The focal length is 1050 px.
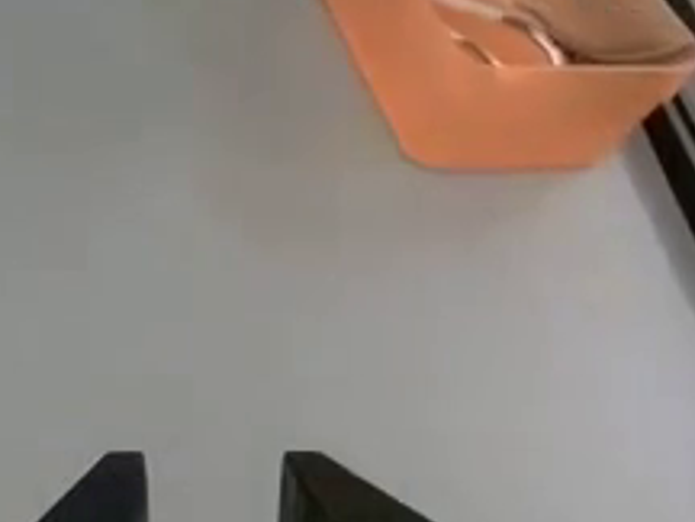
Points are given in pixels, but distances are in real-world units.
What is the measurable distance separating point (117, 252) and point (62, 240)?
22 mm

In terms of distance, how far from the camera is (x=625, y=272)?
0.49 m

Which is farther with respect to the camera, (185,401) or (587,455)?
(587,455)

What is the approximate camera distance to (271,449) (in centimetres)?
37.0

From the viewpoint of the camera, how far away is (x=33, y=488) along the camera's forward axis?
327 millimetres

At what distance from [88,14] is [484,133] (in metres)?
0.19

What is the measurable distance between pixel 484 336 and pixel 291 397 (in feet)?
0.31

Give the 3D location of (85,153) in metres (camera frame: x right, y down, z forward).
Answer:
(-0.111, -0.046, 0.432)

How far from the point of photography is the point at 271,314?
410 mm

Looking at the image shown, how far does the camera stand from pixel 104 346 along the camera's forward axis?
14.66 inches

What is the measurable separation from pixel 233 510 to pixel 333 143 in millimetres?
198

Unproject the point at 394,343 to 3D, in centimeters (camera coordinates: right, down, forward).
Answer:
(1.6, 3.2, 42.2)

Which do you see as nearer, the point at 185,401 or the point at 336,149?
the point at 185,401

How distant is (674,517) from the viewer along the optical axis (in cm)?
41.2

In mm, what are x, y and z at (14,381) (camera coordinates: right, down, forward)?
(-116, 42, 350)

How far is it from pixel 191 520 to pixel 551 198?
0.25 m

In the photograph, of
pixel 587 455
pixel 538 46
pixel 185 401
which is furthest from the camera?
pixel 538 46

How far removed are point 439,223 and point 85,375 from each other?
181mm

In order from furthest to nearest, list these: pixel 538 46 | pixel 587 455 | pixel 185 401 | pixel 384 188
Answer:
pixel 538 46 → pixel 384 188 → pixel 587 455 → pixel 185 401

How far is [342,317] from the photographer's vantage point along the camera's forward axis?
42.1 cm

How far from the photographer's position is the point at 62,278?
1.268ft

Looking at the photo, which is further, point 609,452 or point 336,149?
point 336,149

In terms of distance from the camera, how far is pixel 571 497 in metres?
0.40
